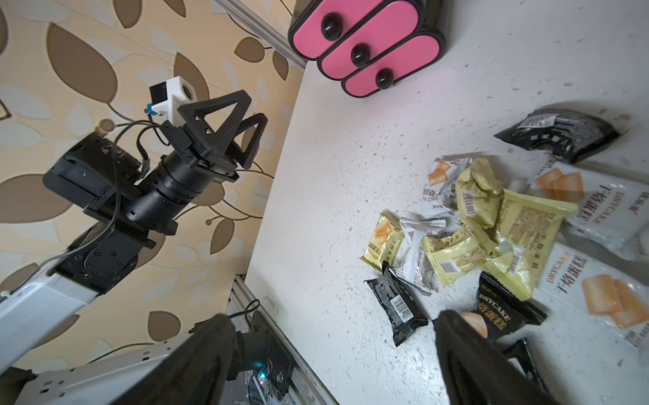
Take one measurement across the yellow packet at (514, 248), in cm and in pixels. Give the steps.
Physical span: about 8.0 cm
Opposite edges: (498, 280), (541, 198)
Span in the image = sqrt((541 - 498)^2 + (280 - 198)^2) = 93 px
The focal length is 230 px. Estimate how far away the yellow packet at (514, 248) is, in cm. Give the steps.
Distance from the camera = focal length * physical span / span in the image = 230 * 8.0 / 93 = 19.8 cm
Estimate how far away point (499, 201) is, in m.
0.23
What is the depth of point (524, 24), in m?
0.27
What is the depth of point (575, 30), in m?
0.23
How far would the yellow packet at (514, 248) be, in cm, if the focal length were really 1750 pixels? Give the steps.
Distance from the camera = focal length * physical span / span in the image = 1750 * 8.0 / 93 = 150.5 cm
